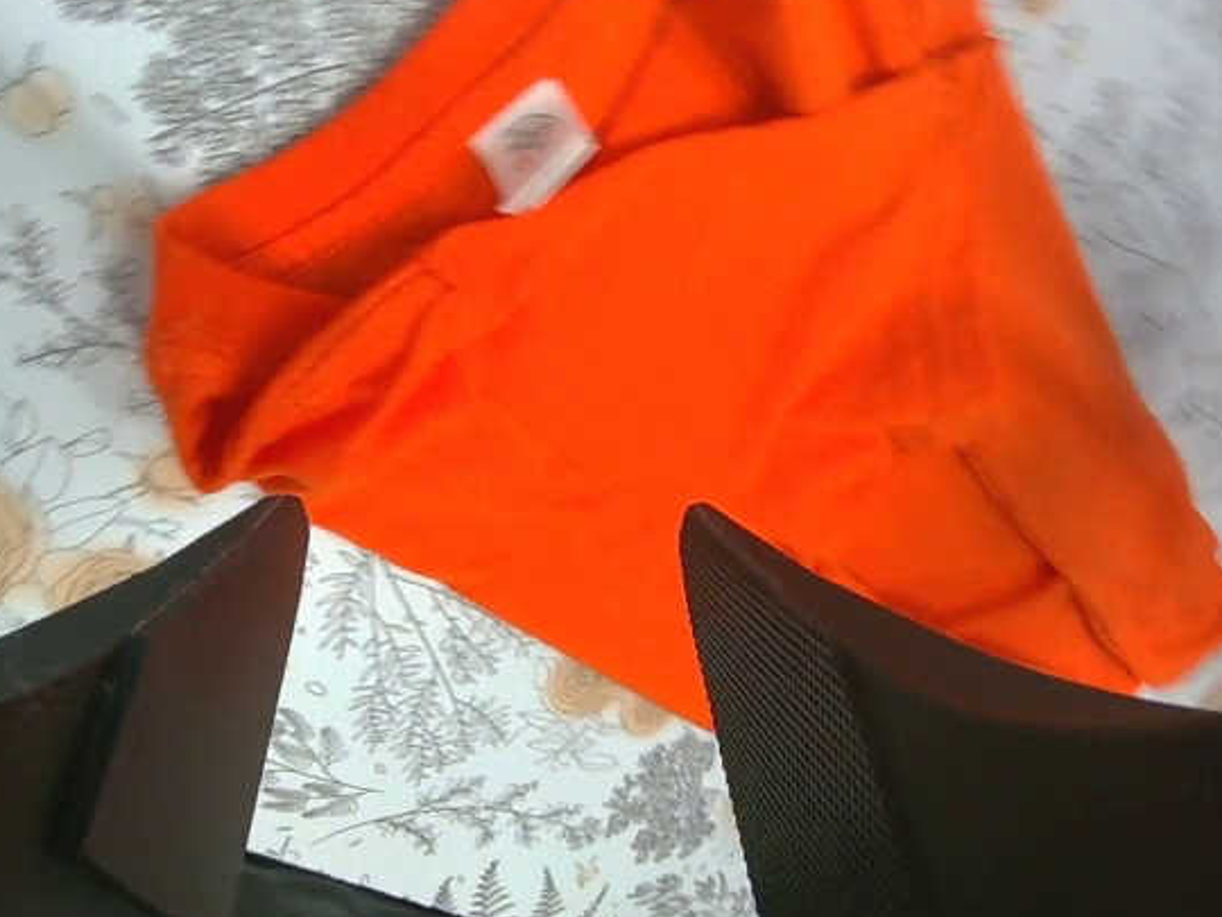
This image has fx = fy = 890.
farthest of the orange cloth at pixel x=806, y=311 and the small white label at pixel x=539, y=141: the orange cloth
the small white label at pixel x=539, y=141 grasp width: 3 centimeters
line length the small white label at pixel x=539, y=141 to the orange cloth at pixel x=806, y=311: 11 centimeters
